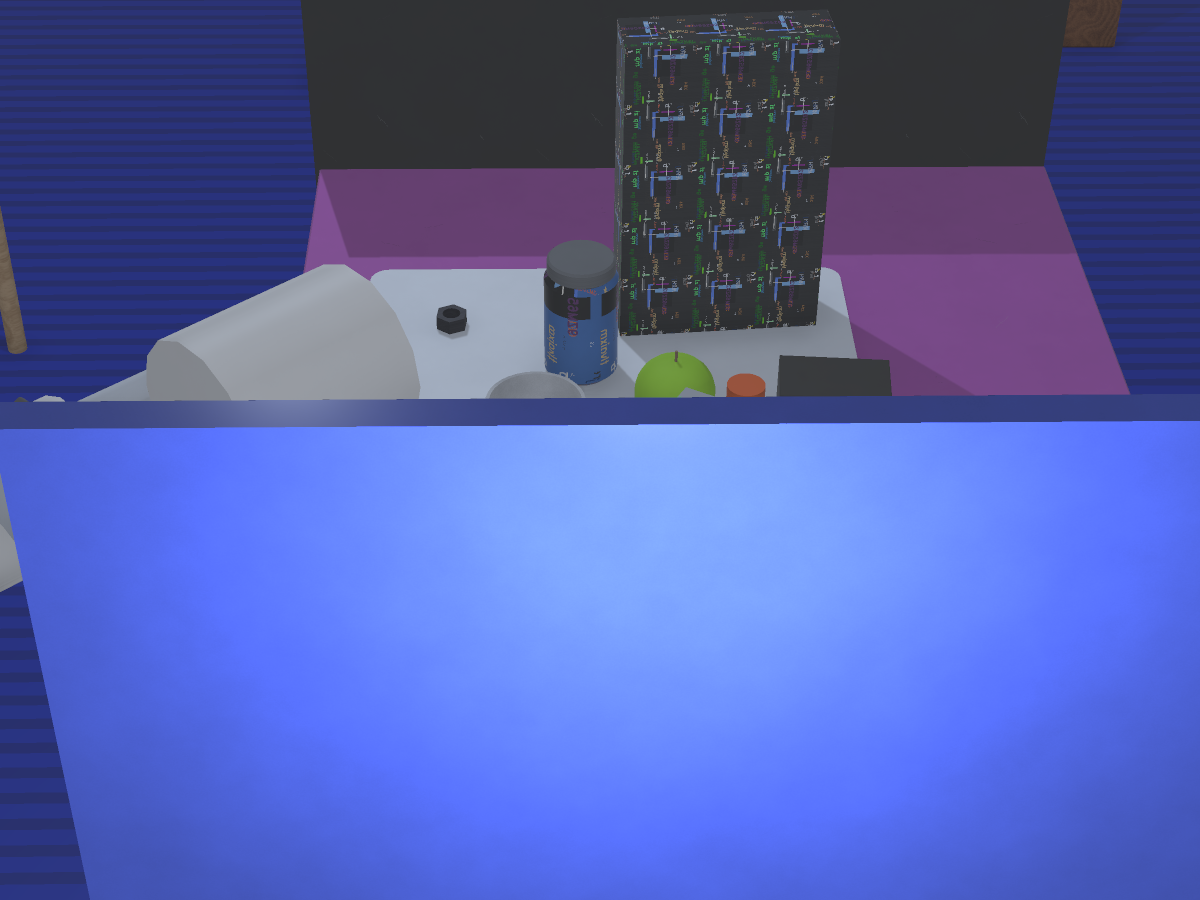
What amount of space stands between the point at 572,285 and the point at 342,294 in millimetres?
669

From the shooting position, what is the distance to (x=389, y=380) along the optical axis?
113.4cm

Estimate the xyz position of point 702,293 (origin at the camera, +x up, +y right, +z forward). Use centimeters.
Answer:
(14.1, 9.2, 189.6)

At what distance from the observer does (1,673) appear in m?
2.600

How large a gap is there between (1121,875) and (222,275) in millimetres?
2422

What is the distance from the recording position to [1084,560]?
38.34 inches

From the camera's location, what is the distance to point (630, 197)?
5.992 feet

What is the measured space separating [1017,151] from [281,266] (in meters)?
1.470

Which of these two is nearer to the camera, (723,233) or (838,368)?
(838,368)

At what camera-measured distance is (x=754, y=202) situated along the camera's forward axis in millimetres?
1844

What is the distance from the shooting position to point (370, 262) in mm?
2015

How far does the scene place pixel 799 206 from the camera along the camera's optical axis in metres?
1.851

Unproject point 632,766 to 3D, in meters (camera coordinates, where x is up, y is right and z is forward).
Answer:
(-0.158, 0.016, 1.050)

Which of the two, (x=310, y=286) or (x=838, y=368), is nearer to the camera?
(x=310, y=286)

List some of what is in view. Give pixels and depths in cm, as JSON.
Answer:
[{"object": "box", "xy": [722, 169], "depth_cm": 182.0}]

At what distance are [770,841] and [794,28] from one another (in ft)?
2.902

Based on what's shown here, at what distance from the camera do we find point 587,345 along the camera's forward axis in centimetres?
182.2

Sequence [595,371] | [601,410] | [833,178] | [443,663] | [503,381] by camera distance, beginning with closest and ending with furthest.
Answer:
[601,410] < [443,663] < [503,381] < [595,371] < [833,178]
